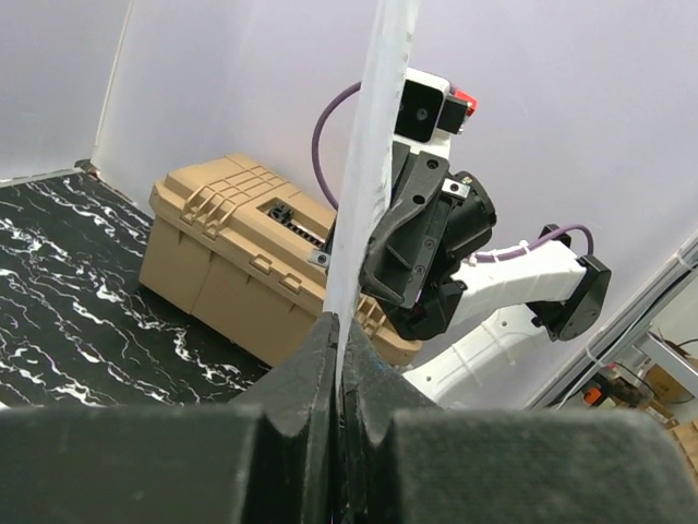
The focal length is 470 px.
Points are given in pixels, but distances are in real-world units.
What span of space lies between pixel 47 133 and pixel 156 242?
1.214 ft

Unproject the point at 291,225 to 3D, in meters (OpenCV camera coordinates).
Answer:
(-0.087, -0.056, 0.721)

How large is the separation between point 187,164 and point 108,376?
479 millimetres

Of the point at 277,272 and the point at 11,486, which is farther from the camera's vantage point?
the point at 277,272

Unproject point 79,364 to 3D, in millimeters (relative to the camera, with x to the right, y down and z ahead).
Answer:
(-345, 130, 594)

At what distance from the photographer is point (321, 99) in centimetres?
81.1

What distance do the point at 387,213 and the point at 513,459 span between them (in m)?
0.24

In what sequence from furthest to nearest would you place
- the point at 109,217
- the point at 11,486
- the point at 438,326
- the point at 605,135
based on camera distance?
the point at 109,217, the point at 605,135, the point at 438,326, the point at 11,486

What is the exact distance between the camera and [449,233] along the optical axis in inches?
15.44

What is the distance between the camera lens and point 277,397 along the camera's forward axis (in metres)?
0.08

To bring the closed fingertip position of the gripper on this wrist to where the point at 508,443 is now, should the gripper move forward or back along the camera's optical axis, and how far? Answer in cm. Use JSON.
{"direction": "back", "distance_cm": 11.7}

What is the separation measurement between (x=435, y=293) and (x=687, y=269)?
0.53 metres

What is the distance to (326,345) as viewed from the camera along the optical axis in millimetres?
109

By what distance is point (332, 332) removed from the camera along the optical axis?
0.11 meters

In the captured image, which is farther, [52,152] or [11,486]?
[52,152]

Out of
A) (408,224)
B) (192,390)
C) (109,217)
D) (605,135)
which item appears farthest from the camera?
(109,217)

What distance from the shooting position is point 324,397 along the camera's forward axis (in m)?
0.08

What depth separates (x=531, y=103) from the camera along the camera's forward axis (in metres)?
0.72

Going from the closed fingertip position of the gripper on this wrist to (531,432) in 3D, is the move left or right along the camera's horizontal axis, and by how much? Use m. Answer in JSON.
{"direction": "right", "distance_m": 0.016}

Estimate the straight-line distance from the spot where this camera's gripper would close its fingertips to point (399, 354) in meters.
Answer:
0.52

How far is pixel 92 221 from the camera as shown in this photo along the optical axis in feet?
2.75

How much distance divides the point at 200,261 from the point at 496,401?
24.38 inches

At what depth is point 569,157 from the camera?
733mm

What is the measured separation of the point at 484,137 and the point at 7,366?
2.406 feet

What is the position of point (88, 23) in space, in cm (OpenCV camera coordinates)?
(-45.3, -41.5, 81.3)

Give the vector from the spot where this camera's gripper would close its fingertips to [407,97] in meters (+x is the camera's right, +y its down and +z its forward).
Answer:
(0.044, -0.133, 0.180)

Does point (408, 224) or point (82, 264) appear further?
point (82, 264)
